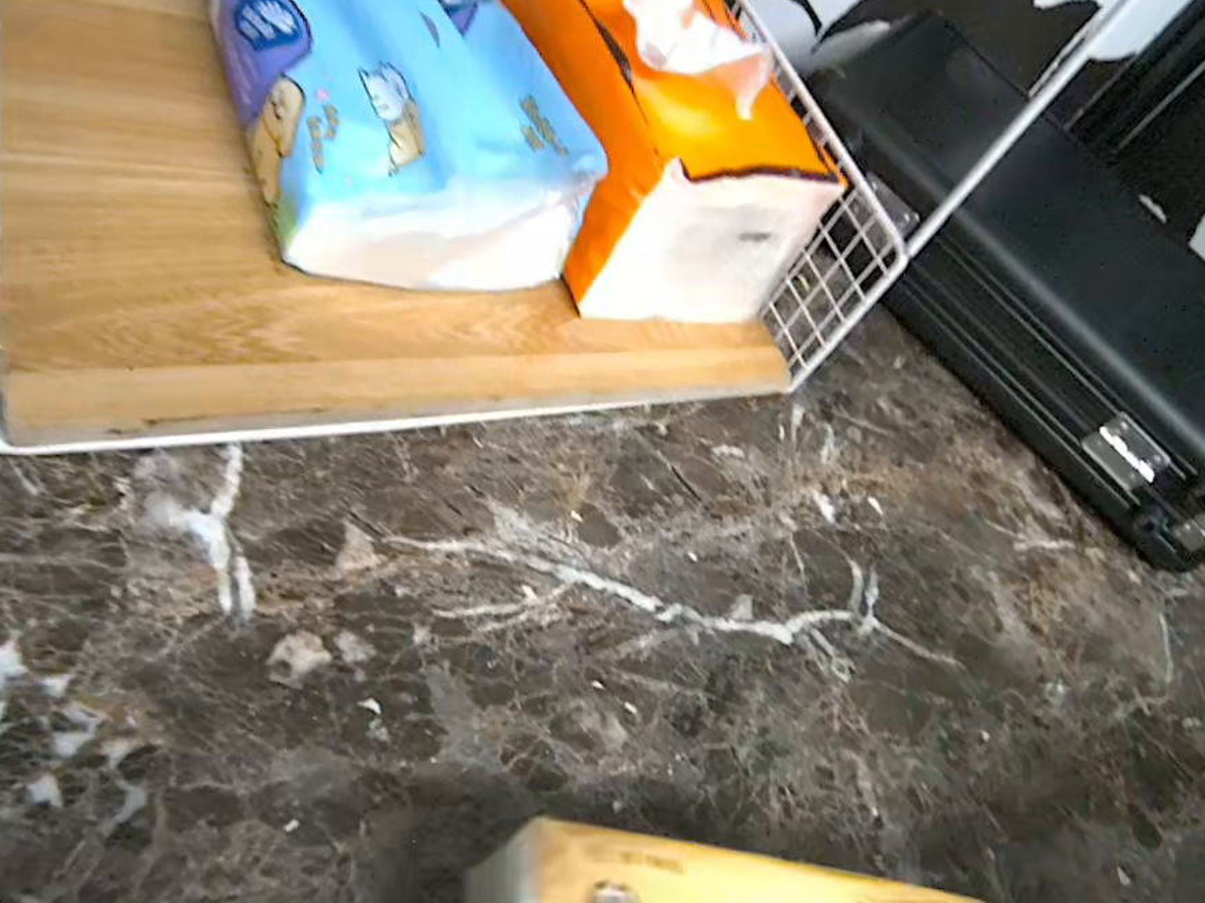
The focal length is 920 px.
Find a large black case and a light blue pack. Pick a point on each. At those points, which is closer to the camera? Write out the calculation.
Large black case: pixel (1128, 363), depth ≈ 43.4 cm
Light blue pack: pixel (424, 151), depth ≈ 28.1 cm
Depths: 28.1 < 43.4
Closer to the camera: light blue pack
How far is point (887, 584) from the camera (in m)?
0.366
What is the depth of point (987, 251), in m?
0.440
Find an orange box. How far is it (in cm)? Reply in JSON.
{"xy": [717, 192], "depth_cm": 31.4}
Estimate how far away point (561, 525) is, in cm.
30.5
